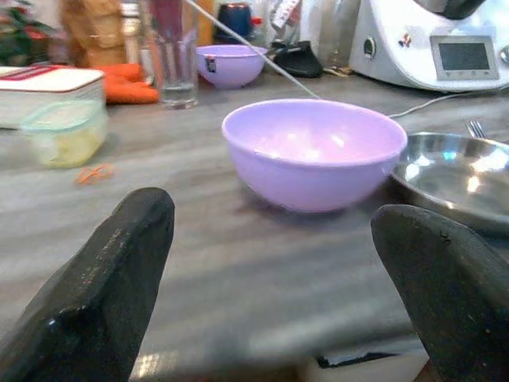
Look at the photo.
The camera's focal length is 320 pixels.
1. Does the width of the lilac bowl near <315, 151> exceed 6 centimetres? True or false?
true
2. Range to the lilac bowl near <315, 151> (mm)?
Depth: 307 millimetres.
